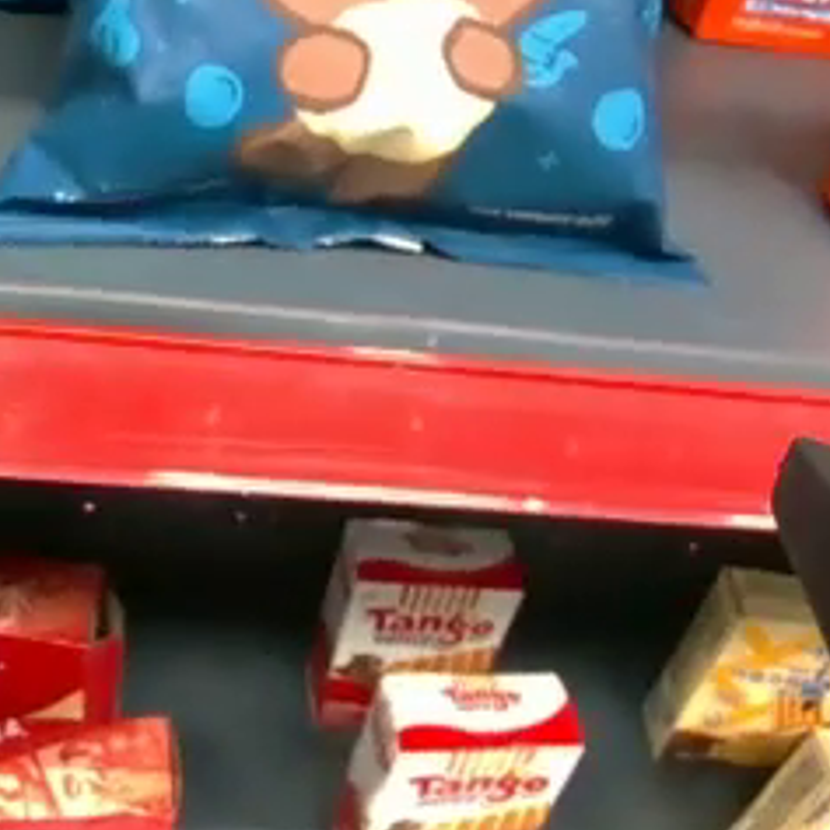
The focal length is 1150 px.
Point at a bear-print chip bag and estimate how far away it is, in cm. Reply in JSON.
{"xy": [358, 64], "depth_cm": 30.1}
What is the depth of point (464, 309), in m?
0.33
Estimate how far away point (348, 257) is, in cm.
34.1
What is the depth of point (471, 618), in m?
0.67
